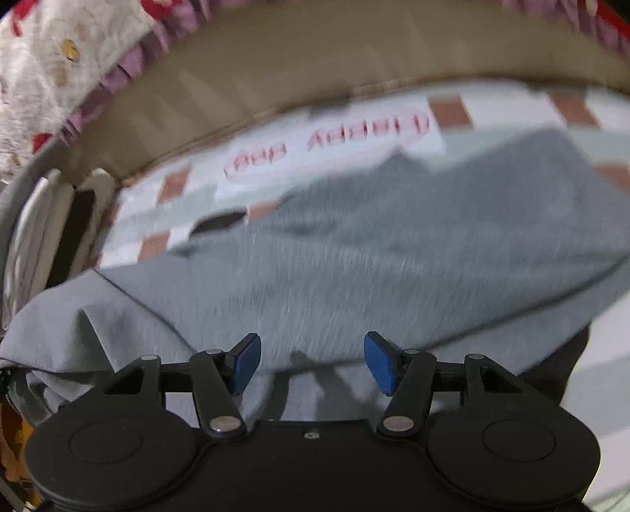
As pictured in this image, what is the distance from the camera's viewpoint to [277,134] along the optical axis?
0.380 metres

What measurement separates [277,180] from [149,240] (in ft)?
0.757

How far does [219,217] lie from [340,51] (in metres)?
0.275

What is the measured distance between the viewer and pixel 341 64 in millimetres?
324

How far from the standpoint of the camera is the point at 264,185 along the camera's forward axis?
1.133 feet

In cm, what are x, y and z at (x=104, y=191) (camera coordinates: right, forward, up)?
(-43.6, 49.0, 17.0)

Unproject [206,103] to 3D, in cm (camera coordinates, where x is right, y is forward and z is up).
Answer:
(-16.6, 39.4, 27.0)

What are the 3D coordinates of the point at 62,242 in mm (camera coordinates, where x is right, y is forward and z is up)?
(-456, 392, 55)

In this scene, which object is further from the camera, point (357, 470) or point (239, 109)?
point (239, 109)

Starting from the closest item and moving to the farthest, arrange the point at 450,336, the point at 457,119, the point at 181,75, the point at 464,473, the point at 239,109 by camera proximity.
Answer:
the point at 464,473 → the point at 450,336 → the point at 457,119 → the point at 181,75 → the point at 239,109

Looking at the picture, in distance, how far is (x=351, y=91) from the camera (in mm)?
364

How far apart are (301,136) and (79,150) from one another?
1.678ft

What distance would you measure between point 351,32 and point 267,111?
0.616 feet

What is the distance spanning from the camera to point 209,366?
0.084 meters

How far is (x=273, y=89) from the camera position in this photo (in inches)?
14.65

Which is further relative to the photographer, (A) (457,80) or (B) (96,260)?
(B) (96,260)

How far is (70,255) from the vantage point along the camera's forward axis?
0.409 m

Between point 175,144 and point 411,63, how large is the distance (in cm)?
42.9

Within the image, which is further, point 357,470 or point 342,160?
point 342,160

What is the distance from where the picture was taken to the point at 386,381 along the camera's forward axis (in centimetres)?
9.6

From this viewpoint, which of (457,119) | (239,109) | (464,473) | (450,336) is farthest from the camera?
(239,109)

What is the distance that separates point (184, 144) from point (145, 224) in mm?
171

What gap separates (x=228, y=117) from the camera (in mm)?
421
